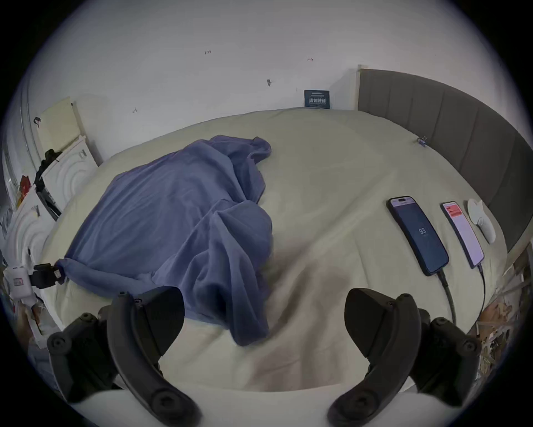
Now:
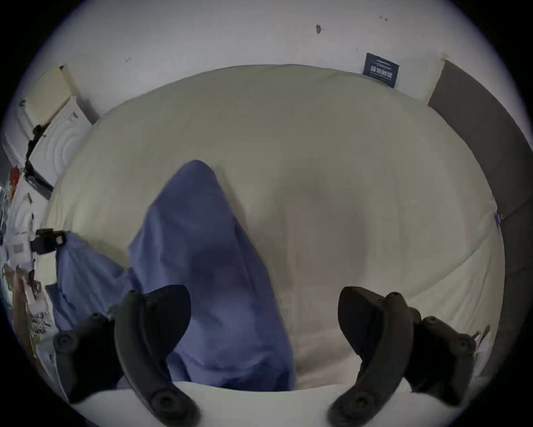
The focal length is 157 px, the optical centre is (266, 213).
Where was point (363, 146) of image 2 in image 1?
[294, 134]
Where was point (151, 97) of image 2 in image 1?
[159, 141]
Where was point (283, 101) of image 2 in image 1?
[252, 129]
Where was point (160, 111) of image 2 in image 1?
[177, 143]
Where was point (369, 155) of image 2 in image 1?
[296, 136]
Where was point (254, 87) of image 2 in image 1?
[235, 126]
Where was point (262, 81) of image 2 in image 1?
[239, 123]
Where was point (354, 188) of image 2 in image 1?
[288, 145]
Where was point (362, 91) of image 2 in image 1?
[299, 115]
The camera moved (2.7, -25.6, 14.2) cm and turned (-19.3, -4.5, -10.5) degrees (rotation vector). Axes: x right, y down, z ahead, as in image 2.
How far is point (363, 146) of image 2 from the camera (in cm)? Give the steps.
In image 1: (294, 134)
Lens distortion: too large to triangulate
Estimated depth ≈ 19.6 cm
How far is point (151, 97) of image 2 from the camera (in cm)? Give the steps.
In image 1: (159, 141)
Lens distortion: too large to triangulate
Estimated depth ≈ 43.3 cm
